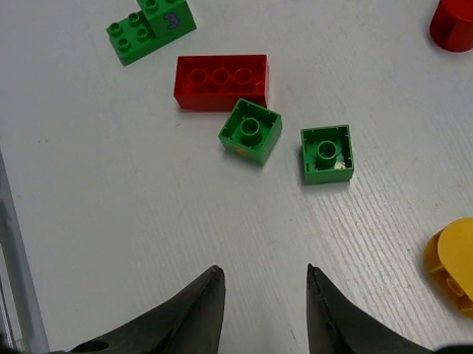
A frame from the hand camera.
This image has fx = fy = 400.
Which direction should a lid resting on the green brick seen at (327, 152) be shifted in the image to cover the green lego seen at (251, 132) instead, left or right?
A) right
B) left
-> B
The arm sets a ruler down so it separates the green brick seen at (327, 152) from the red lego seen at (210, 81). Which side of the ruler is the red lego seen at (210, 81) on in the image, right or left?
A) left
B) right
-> A
